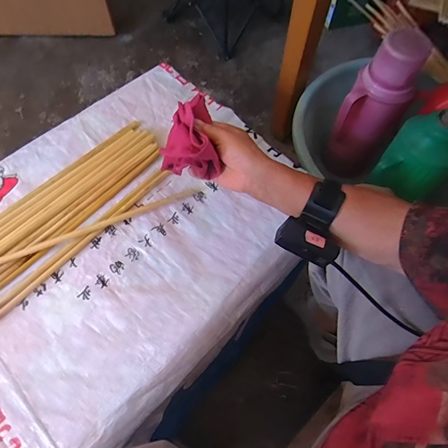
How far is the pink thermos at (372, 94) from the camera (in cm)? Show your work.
Edge pixels: (418, 30), (333, 174)
Actual size across the line of sight: about 37.3 cm
Size in pixels = sqrt((418 - 333)^2 + (174 - 30)^2) = 167 px
Focal length: about 360 px
Distance from the camera = focal length * actual size / size in pixels = 360 * 37.3 / 167 = 80.4 cm
